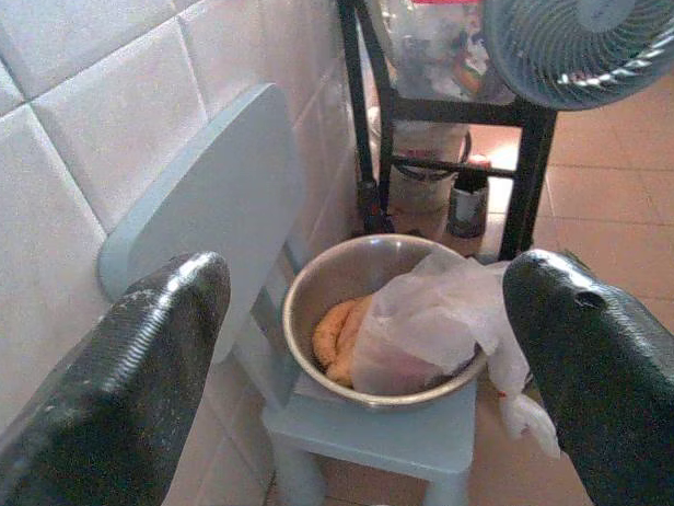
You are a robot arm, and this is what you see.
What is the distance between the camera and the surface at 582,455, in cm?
It's roughly 7.3 centimeters from the lens.
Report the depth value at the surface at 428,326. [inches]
Estimated at 21.7 inches.
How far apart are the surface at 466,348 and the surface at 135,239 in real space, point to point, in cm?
I'd say 38.4 centimeters.
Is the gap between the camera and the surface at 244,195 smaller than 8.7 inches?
no
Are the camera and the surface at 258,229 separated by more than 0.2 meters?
yes
